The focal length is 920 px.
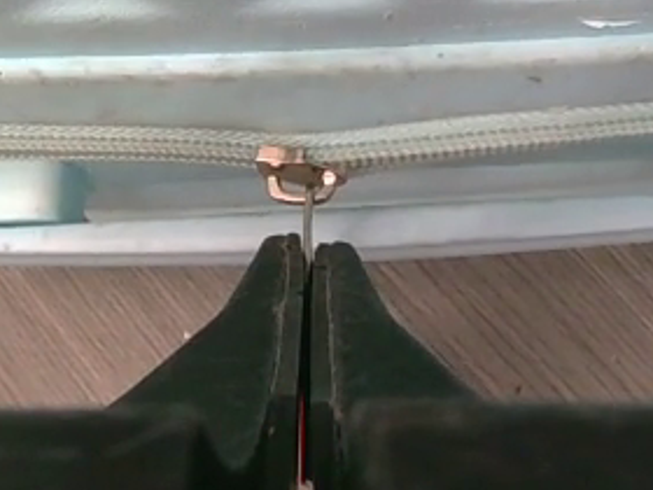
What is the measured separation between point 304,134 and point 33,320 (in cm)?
16.4

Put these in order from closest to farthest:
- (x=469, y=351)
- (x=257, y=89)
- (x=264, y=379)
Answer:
(x=264, y=379) < (x=257, y=89) < (x=469, y=351)

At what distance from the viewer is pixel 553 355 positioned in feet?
0.869

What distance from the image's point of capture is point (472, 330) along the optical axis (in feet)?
0.876

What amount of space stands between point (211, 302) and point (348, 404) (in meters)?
0.192

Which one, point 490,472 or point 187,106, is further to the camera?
point 187,106

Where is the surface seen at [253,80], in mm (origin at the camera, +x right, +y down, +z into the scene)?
(-10, -22, 123)

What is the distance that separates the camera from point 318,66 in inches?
4.73

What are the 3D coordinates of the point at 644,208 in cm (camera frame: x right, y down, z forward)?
(6.5, -0.8, 18.8)

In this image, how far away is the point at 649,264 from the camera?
0.268 m

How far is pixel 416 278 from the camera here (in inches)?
10.63

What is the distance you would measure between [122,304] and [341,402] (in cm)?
19.8

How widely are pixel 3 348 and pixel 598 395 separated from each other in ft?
0.563

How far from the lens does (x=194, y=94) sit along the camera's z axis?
0.127 m

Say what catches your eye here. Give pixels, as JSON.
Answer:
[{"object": "flat side handle", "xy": [402, 225]}]

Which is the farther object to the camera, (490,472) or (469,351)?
(469,351)

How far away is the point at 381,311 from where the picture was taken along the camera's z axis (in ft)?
0.364

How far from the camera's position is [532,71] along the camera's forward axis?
0.122 meters
